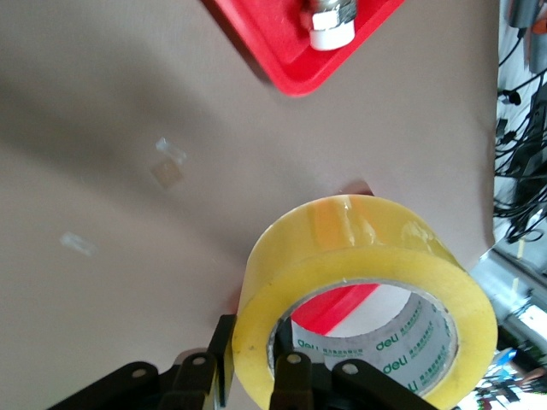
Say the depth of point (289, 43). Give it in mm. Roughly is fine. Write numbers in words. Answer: Three hundred sixteen millimetres.
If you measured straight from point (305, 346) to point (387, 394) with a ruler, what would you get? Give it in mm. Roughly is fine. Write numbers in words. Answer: Ninety-three millimetres.
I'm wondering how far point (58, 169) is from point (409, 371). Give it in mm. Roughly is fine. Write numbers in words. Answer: Two hundred ninety-eight millimetres.
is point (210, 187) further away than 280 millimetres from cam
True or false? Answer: True.
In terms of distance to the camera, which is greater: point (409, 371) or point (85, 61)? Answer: Point (85, 61).
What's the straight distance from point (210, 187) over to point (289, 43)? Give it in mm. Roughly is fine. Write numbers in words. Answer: One hundred sixty-eight millimetres.
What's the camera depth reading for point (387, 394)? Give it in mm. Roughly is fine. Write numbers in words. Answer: Ninety-six millimetres.
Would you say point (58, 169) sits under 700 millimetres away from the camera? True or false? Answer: True.
